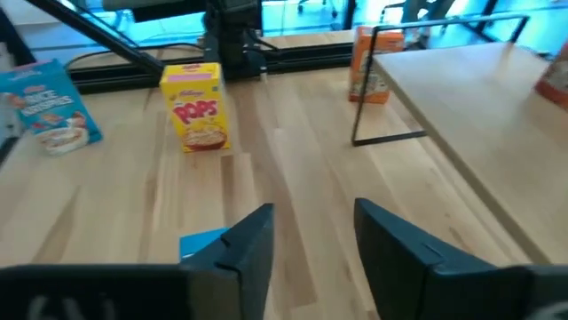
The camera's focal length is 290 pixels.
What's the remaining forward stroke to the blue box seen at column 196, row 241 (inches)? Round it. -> 3
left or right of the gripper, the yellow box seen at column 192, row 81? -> left
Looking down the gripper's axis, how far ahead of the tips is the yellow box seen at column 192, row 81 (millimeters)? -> 276
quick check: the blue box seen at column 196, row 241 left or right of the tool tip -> left
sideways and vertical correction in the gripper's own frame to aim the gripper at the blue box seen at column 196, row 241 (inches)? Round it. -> 3 left / 3 down
